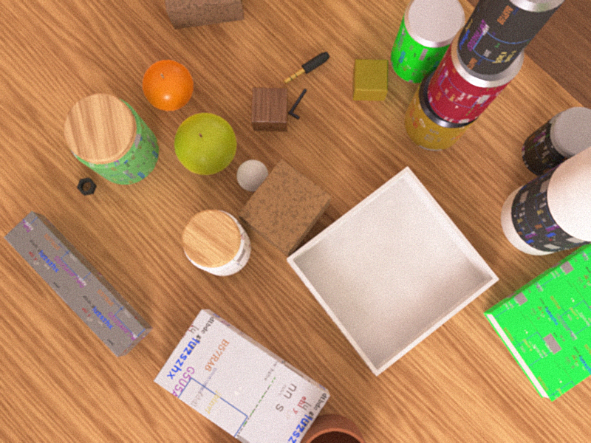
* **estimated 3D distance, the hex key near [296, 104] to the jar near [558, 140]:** 310 mm.
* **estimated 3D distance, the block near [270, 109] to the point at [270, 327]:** 260 mm.
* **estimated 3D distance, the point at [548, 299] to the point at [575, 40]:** 1288 mm.
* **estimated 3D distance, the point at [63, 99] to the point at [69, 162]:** 82 mm.
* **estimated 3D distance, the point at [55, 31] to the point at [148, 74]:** 162 mm.
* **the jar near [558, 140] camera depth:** 713 mm.
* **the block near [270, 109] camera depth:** 787 mm.
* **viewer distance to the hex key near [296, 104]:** 827 mm.
